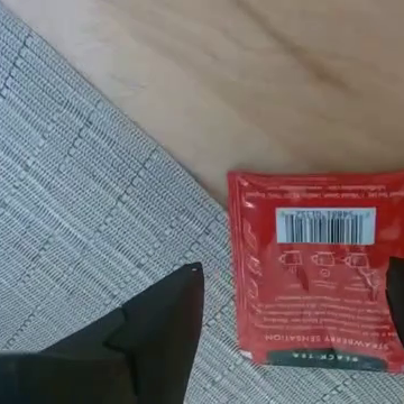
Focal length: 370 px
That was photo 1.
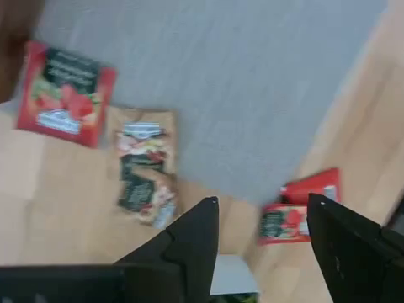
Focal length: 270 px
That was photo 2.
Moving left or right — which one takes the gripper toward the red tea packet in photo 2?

left

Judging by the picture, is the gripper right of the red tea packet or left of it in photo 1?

left

